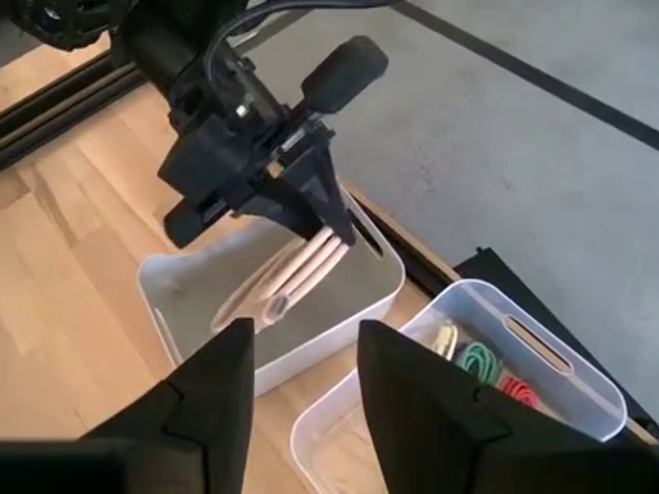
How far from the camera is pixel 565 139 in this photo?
1671 mm

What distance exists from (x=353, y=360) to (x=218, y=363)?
37.6cm

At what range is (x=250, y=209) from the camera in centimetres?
32.7

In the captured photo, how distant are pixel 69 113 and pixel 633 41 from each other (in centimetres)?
198.2

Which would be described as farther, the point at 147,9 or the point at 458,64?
the point at 458,64

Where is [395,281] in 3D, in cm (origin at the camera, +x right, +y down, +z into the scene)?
(5.2, 2.8, 41.3)

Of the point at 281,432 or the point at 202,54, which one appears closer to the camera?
the point at 202,54

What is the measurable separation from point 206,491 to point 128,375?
42.7cm

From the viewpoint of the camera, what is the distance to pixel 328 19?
79.97 inches

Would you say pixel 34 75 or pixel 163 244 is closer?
pixel 163 244

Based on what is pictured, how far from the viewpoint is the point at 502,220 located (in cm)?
151.8

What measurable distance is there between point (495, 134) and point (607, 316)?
2.154ft

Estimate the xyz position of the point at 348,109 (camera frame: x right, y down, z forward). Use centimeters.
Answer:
(6.1, -48.2, 176.6)

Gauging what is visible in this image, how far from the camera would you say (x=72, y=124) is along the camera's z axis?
1.972 feet

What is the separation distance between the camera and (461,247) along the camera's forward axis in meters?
1.47

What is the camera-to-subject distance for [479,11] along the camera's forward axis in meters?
2.03

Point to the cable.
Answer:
(295,276)

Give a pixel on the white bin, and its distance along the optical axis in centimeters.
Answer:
(179, 295), 47.1 centimeters

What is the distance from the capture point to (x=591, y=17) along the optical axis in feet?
6.49
